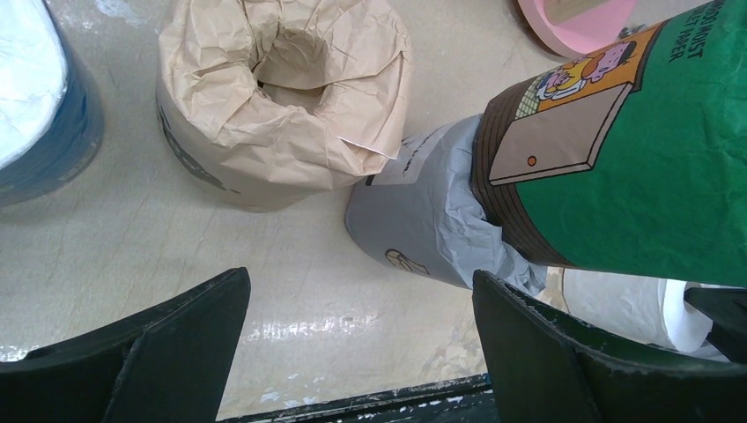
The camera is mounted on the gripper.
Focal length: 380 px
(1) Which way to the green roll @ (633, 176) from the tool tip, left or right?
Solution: right
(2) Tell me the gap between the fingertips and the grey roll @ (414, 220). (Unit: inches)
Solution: 3.2
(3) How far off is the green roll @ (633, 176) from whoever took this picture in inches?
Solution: 5.4
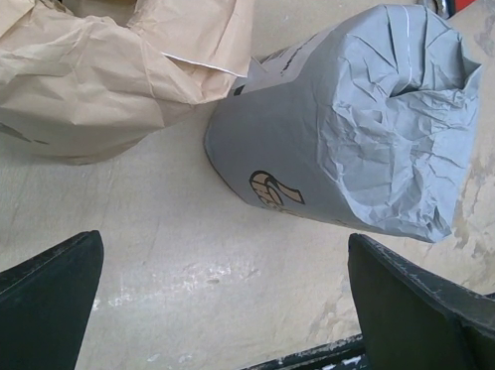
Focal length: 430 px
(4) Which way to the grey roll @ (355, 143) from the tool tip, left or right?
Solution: right
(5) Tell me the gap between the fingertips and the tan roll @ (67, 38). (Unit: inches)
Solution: 3.1
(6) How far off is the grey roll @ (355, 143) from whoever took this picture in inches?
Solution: 6.8
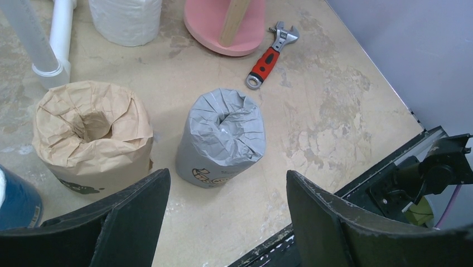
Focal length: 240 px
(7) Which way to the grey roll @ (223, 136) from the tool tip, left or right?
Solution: left
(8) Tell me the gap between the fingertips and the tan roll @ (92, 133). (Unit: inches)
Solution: 8.0
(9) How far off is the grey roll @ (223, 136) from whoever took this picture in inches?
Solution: 10.8
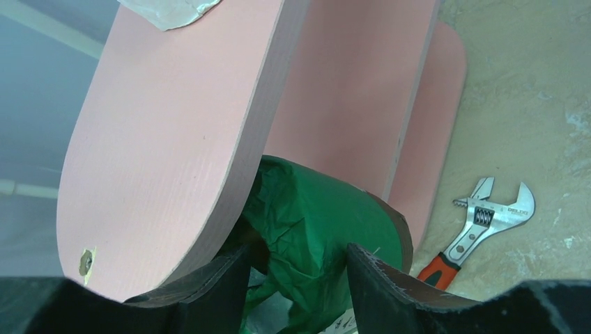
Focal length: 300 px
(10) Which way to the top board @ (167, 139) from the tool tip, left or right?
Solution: left
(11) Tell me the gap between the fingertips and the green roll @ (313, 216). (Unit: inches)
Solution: 1.0
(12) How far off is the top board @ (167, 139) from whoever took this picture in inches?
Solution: 5.7
